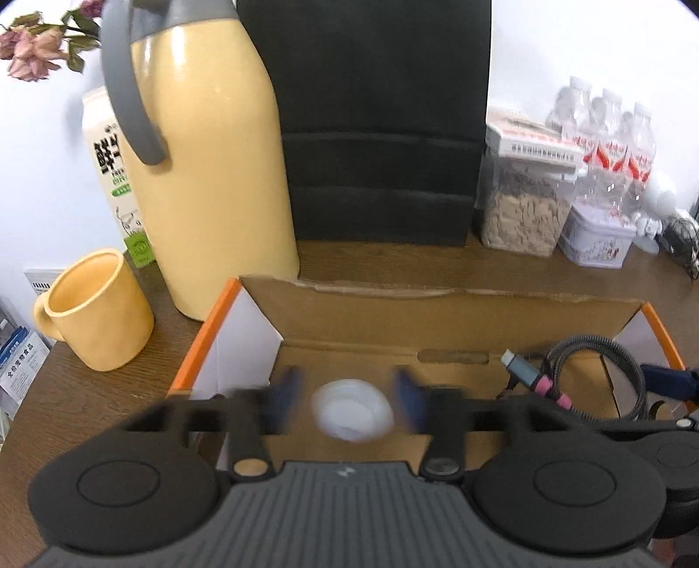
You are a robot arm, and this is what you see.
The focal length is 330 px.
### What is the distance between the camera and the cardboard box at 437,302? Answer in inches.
I'd say 8.4 inches.

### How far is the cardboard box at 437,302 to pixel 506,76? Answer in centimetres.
That's roughly 34.5 centimetres.

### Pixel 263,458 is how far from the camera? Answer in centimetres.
Pixel 263,458 sits about 6.4 centimetres away.

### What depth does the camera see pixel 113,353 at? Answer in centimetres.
Somewhere near 23.5 centimetres.

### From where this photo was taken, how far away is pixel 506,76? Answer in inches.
Pixel 506,76 sits about 12.7 inches away.

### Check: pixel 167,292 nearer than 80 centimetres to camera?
Yes.

